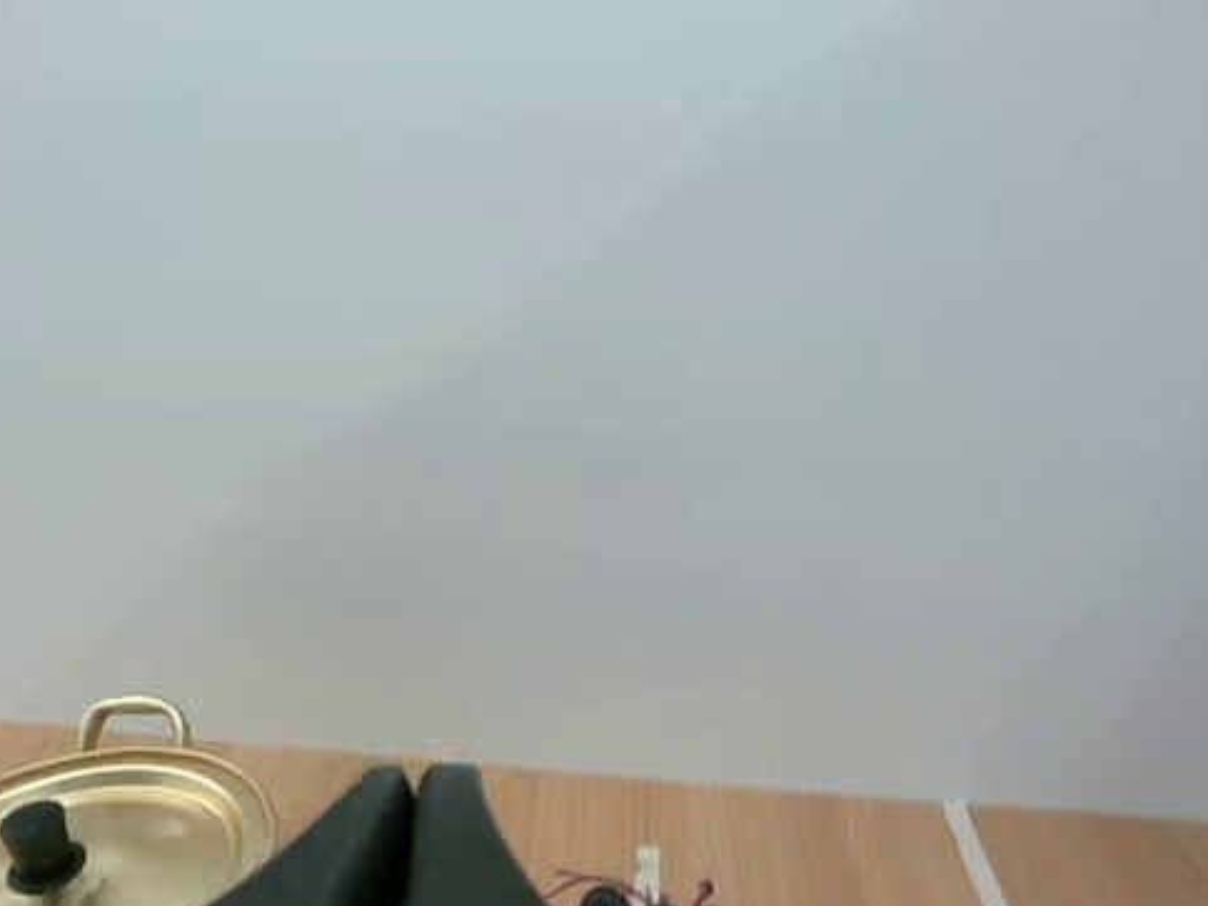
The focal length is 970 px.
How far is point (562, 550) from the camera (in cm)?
49.7
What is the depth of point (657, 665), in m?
0.516
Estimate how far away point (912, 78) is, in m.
0.389
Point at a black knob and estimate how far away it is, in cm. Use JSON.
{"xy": [41, 849], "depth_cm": 34.8}
